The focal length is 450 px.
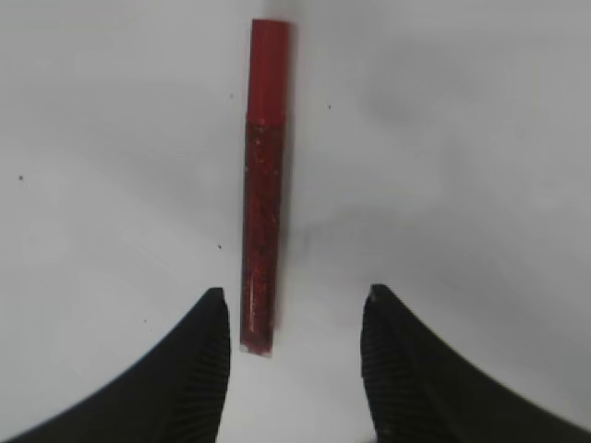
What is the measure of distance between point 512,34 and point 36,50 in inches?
6.64

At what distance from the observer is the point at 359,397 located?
0.686 ft

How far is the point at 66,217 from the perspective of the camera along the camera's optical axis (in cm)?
19.4

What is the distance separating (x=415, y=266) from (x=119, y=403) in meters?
0.135

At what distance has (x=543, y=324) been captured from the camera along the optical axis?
18.5 cm

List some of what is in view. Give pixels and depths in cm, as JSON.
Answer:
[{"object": "red glitter glue tube", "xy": [260, 185], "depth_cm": 16.2}]

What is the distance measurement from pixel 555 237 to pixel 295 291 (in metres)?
0.103

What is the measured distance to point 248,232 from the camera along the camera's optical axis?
16.9 cm

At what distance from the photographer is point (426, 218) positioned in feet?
0.572

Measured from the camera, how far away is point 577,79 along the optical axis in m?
0.152

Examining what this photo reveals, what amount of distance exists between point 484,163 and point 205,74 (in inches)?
4.18

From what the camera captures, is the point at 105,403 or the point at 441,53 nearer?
the point at 105,403

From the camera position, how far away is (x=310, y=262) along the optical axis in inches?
7.37

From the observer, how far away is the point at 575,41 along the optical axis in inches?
5.82

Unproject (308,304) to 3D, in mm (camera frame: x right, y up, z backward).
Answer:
(5, -43, -194)

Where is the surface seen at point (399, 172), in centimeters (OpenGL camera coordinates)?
(3.8, 1.2, -16.9)

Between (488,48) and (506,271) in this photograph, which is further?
(506,271)

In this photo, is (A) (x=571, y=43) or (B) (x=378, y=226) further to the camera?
(B) (x=378, y=226)
